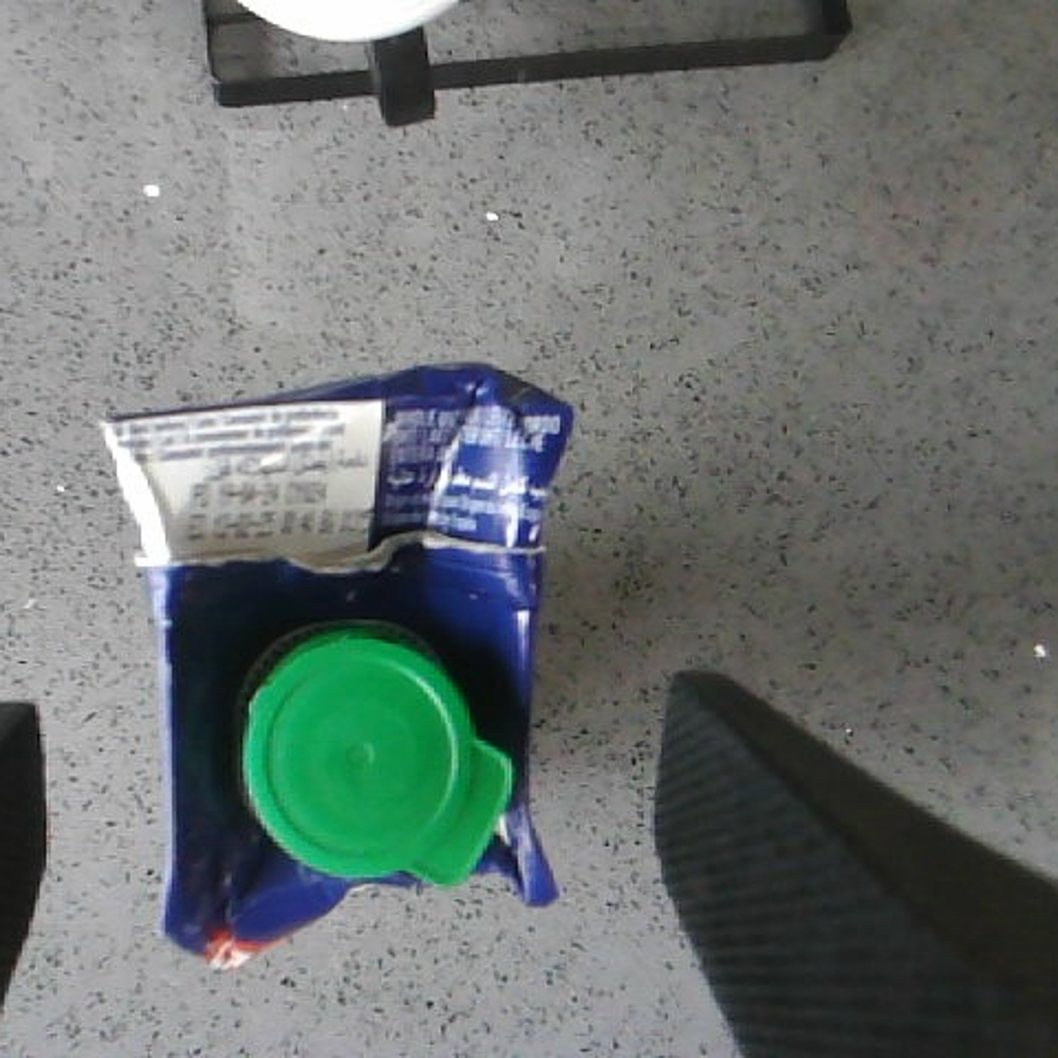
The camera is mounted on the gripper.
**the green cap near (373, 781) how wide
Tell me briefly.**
Around 0.04 m across.

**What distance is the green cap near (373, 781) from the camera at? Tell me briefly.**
Maybe 0.15 m.

